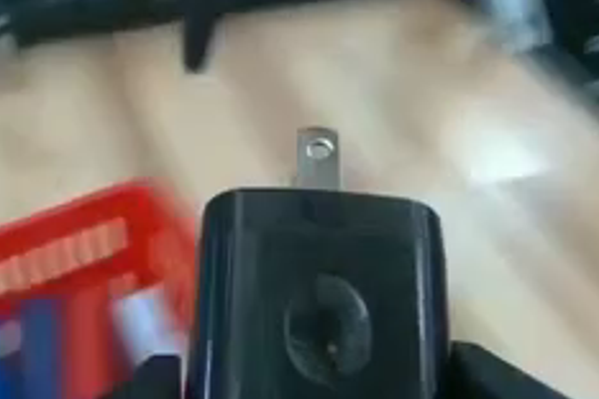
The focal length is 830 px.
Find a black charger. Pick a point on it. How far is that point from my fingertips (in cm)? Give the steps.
Where the fingertips would meet: pixel (317, 380), depth: about 11.0 cm
Black charger: pixel (318, 351), depth: about 9.6 cm
Ahead = object depth - fingertip depth = 9.6 - 11.0 = -1.4 cm
Right of the fingertips: about -0.1 cm
Down from the fingertips: about -0.6 cm
Distance = sqrt(ahead^2 + right^2 + down^2) = sqrt((-1.4)^2 + (-0.1)^2 + (-0.6)^2) = 1.5 cm
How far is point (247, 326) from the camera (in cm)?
9.6
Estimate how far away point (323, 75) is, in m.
0.499
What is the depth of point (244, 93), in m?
0.484
